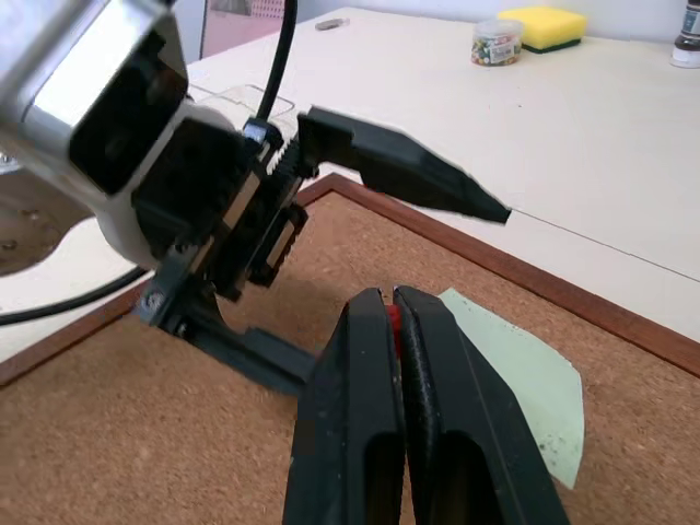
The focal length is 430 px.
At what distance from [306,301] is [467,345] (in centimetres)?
18.3

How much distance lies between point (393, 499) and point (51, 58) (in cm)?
10.5

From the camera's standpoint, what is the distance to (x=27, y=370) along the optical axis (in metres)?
0.240

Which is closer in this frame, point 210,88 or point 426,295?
point 426,295

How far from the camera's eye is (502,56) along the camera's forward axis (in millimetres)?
505

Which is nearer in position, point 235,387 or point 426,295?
point 426,295

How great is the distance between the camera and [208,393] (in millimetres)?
213

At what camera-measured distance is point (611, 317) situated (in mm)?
211

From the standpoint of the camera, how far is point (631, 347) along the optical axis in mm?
200

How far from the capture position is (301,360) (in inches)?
4.97

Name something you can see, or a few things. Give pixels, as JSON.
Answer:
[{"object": "green note", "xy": [525, 384]}]

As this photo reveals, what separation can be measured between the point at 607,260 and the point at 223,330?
0.234 metres

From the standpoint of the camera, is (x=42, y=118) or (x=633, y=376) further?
(x=633, y=376)

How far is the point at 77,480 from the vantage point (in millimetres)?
189

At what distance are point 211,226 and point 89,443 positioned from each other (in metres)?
0.143

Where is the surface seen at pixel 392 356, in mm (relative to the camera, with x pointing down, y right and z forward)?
(15, 8, 69)

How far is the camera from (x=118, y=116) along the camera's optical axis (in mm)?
99

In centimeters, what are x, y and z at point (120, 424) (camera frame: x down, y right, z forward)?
(7.8, -10.5, 20.6)
